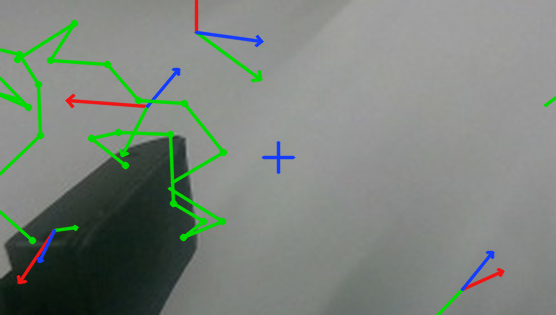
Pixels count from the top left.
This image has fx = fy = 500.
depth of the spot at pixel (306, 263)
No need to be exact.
about 5 inches

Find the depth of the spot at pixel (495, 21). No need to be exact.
about 7 inches

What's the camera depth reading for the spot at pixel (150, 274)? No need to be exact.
about 3 inches

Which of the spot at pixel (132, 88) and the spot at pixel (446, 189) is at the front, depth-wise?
the spot at pixel (446, 189)

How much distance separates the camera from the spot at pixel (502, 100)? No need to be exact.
about 6 inches

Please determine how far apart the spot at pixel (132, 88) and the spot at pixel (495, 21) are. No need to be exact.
about 5 inches

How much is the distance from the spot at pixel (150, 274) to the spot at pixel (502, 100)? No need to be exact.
about 5 inches

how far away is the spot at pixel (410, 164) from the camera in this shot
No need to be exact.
about 6 inches

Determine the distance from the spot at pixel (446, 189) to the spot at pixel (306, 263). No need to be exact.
about 2 inches

